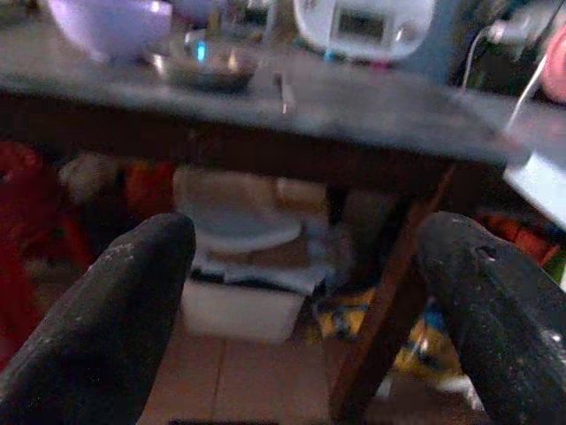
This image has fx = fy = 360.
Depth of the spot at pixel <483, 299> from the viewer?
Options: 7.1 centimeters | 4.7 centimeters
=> 7.1 centimeters
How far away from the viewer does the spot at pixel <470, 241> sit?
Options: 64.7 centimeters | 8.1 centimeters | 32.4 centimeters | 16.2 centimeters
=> 8.1 centimeters
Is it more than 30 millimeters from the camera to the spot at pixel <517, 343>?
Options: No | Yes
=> Yes
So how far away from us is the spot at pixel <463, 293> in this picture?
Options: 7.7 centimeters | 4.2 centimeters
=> 7.7 centimeters
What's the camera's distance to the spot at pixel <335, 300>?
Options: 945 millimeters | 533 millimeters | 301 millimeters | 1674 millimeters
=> 945 millimeters
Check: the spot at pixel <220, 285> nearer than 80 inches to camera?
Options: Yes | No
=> Yes
